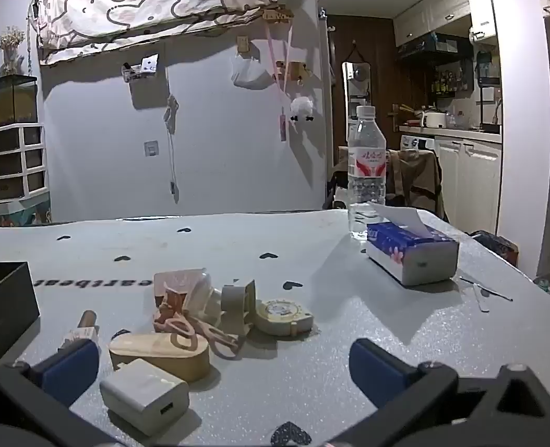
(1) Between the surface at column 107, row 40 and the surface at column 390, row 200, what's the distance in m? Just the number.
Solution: 1.23
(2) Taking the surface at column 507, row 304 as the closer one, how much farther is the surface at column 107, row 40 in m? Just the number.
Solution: 0.88
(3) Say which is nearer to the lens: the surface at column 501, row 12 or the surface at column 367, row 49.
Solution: surface at column 501, row 12
